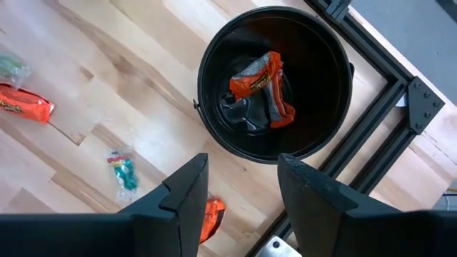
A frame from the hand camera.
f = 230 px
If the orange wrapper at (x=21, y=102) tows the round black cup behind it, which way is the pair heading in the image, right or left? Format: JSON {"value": "left"}
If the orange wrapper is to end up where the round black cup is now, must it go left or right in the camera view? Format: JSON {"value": "right"}
